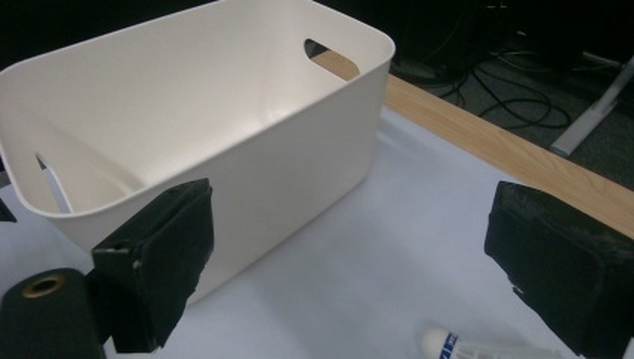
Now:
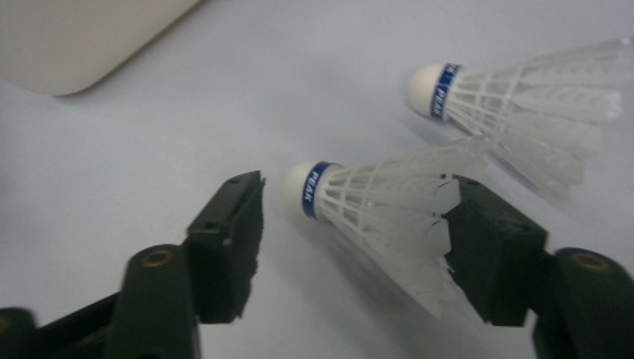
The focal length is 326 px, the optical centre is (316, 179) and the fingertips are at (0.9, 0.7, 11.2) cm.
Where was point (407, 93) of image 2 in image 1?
[420, 344]
